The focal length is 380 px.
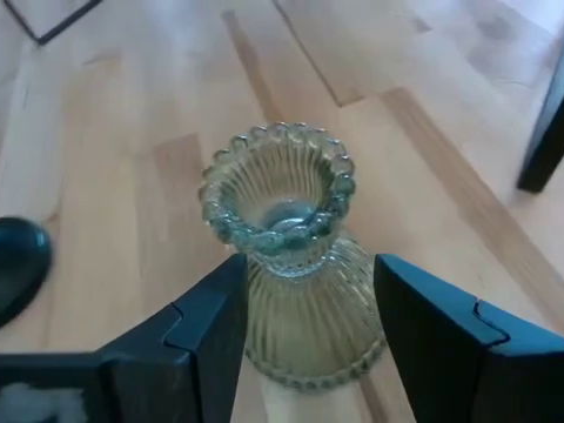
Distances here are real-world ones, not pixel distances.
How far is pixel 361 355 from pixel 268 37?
9.20 inches

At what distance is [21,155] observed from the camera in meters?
0.26

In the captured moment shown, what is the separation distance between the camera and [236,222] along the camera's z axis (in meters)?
0.09

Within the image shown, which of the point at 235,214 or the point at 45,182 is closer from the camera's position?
the point at 235,214

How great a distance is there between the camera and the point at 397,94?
22.9 centimetres

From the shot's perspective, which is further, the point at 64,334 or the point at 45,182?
the point at 45,182

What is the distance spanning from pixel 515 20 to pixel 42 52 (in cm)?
37.0

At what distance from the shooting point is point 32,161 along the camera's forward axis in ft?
0.84

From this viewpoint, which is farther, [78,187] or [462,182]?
[78,187]

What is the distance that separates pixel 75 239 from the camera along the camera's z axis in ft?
0.71

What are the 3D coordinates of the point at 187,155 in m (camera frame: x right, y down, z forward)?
(-0.057, -0.034, 0.232)

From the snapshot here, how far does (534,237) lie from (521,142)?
5.6cm

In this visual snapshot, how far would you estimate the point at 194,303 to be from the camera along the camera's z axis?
0.07 metres

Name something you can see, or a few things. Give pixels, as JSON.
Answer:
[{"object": "ribbed green-grey glass holder", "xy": [288, 254]}]

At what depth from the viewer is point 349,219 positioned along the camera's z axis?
18.9cm

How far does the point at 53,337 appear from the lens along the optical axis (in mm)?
186

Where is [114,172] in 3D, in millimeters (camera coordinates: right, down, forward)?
(-103, -24, 237)

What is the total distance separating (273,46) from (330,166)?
0.21 metres
